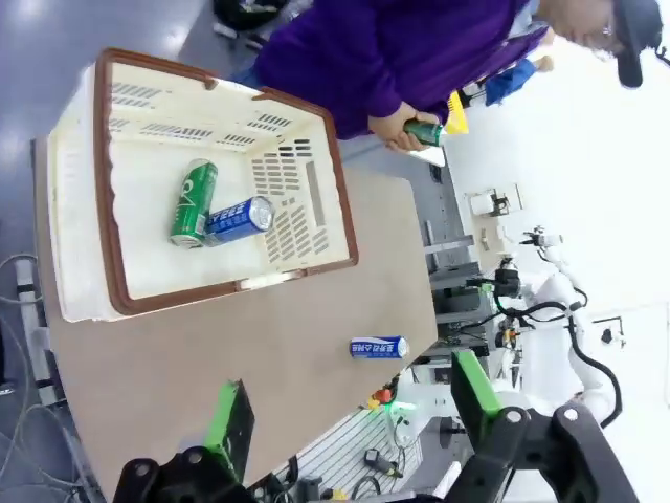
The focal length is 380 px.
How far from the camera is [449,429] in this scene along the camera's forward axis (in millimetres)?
3656

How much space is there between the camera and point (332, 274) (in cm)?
86.1

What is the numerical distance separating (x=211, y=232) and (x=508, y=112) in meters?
4.323

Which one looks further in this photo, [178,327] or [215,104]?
[178,327]

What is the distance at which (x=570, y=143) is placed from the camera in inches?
138.87

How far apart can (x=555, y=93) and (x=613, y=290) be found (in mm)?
2307

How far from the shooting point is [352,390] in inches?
34.36

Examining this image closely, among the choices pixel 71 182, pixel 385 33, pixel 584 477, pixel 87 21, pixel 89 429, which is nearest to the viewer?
pixel 584 477

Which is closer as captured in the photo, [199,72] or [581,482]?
[581,482]

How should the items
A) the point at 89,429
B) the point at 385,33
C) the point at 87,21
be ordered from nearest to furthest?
the point at 89,429 → the point at 385,33 → the point at 87,21

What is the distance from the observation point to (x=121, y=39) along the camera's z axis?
51.56 inches

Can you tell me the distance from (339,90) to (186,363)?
595mm

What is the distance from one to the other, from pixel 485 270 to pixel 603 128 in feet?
8.138

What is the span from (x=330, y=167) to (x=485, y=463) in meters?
0.549

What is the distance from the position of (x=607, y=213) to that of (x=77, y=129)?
14.661ft

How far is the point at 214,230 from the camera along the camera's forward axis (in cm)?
55.5

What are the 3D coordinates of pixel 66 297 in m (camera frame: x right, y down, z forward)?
(-0.332, 0.031, 0.371)

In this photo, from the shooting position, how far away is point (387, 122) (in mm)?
766

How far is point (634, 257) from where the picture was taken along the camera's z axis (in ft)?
10.717

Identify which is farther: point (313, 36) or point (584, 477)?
point (313, 36)

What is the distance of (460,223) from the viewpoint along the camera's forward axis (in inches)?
176.92

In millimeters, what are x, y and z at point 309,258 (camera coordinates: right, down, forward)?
(-55, -22, 627)

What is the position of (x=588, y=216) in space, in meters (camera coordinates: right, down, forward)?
(2.723, -0.606, 3.541)
